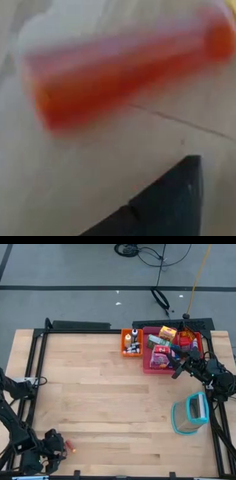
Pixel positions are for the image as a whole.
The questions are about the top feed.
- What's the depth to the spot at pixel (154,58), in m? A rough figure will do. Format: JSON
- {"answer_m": 0.11}
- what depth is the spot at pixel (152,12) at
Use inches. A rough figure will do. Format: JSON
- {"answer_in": 5}
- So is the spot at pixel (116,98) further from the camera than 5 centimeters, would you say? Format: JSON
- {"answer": true}
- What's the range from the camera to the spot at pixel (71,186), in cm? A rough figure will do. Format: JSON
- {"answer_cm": 11}
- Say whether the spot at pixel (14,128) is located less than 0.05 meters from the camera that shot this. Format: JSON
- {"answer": false}
